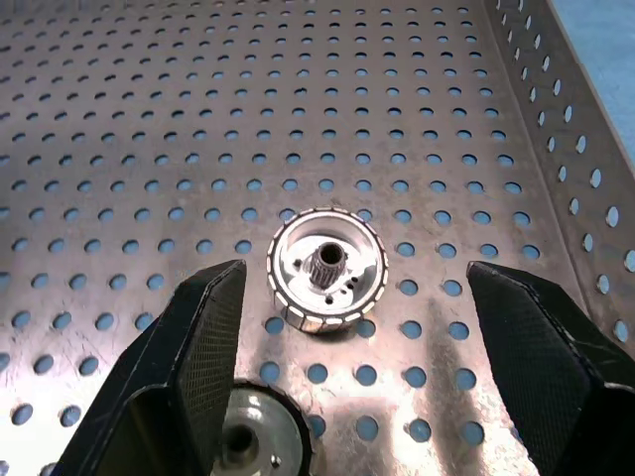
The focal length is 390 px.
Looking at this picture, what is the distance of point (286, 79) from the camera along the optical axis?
0.226m

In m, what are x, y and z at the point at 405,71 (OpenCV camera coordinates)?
(0.055, -0.097, 0.225)

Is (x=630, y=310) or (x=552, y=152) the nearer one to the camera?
(x=630, y=310)

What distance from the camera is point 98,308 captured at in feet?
0.516

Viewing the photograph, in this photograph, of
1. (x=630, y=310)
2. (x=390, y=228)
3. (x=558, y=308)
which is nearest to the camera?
(x=558, y=308)

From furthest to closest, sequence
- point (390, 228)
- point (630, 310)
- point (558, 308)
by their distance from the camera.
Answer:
point (390, 228) > point (630, 310) > point (558, 308)

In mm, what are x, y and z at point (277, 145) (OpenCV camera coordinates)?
(-17, -49, 200)

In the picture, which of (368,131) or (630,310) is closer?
(630,310)

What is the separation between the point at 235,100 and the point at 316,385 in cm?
15.8

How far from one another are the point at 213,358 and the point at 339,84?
0.614ft

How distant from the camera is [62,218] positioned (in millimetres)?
181

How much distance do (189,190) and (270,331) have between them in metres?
0.081

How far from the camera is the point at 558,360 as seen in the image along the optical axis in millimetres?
66

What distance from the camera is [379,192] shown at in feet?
0.600

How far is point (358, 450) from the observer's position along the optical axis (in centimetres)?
12.9

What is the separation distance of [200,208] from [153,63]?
0.120 metres

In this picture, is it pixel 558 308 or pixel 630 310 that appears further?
pixel 630 310

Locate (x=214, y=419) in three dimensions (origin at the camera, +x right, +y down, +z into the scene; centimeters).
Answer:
(-1.8, 3.4, 7.5)

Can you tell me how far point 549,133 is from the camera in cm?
17.9

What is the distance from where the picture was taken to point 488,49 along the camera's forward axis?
0.764ft

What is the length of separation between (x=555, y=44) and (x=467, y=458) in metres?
0.182

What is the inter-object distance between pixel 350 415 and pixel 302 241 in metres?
0.065

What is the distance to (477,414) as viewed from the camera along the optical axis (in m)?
0.132
